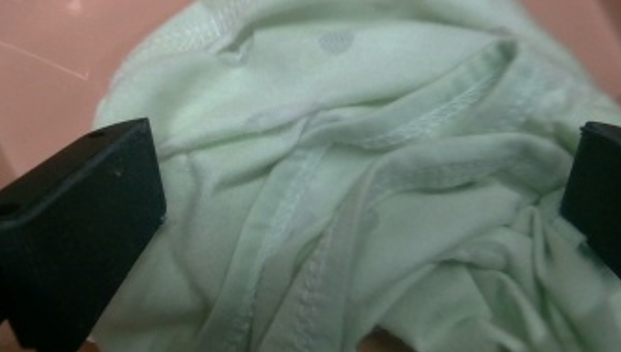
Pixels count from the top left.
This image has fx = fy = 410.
What depth does the camera see point <573, 302> at? In inches, please. Answer in JSON. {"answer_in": 2.8}
Is the pink basin wall near <23, 68> in excess of 3 in from the lens? Answer in JSON. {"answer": true}
Determine the distance from point <90, 23> to the pink basin wall near <23, 68>. In inches, please. Answer in JSON. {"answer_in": 0.9}
Do you think point <548, 96> or point <143, 12> is closer to the camera? Answer in JSON. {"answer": "point <548, 96>"}
When you look at this picture and think about how far things are from the camera, which would you say is nearer, point <92, 308> or point <90, 23>? Answer in JSON. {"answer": "point <92, 308>"}
I'd like to know the distance between point <573, 302> and point <548, 96>. In inches, please. Answer in JSON. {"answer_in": 1.5}
